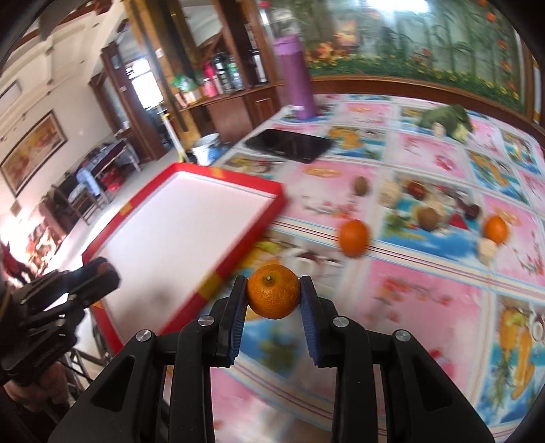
**Who is nearer to the camera, the tangerine at (273, 296) or the surface at (445, 297)?**
The tangerine at (273, 296)

**Taking the surface at (439, 141) as the reference, how far behind it is the surface at (177, 158) in depth?**
101.6 inches

**How far does the surface at (334, 335) lie from the point of view of this shot?**
2.9 inches

**Could you estimate how far the surface at (437, 234) is from the camera?**
6.6 inches

**Camera distance of the surface at (295, 263)?**
7.8 inches

**Need depth of the surface at (185, 130) from the camera.**
79.1 inches

